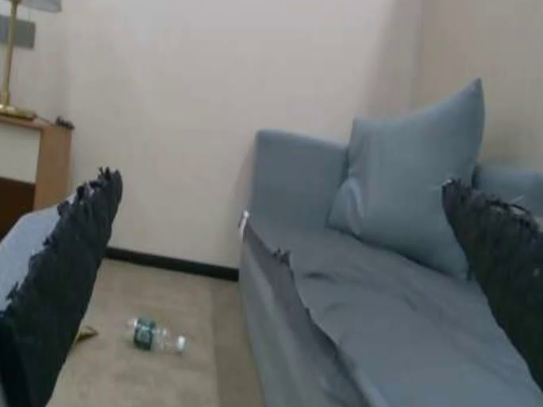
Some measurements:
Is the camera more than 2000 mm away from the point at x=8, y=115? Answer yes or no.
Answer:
no
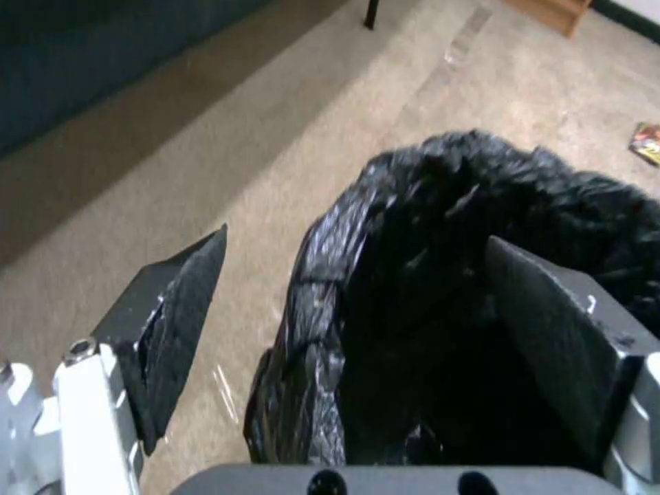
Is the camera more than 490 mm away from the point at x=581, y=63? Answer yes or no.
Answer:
yes
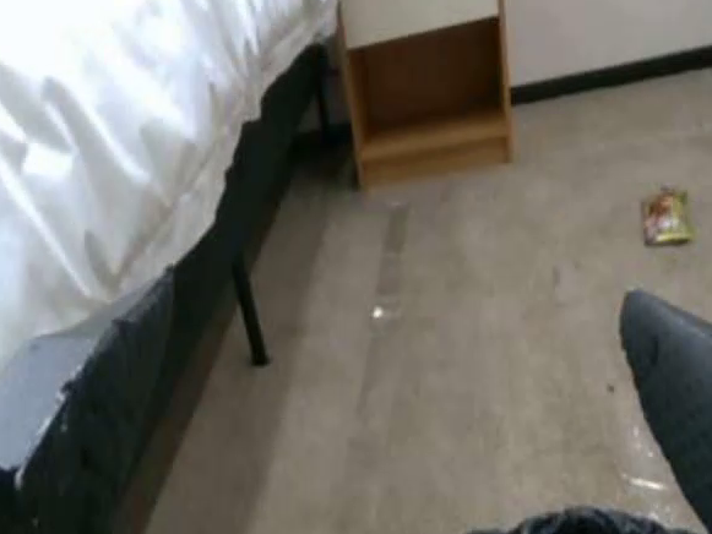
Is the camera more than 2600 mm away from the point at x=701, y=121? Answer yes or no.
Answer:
no
